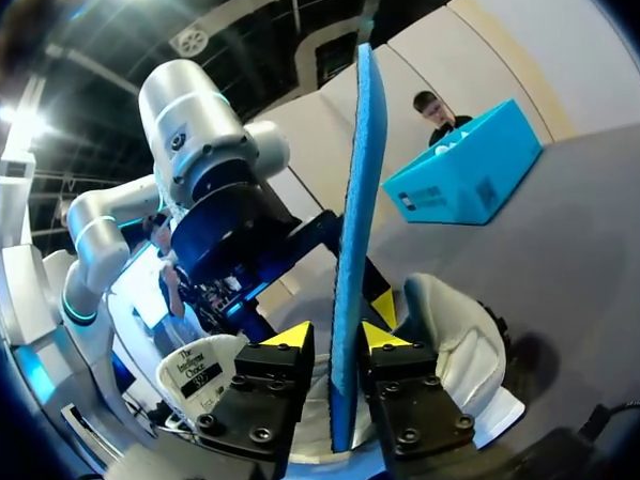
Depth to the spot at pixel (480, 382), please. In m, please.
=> 0.075 m
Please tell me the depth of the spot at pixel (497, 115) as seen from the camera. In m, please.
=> 0.286 m
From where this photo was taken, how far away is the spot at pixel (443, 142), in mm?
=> 617 mm
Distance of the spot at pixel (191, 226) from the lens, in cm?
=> 10.3 cm
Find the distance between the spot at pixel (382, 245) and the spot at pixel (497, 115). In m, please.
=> 0.474 m
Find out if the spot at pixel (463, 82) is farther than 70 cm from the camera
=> yes
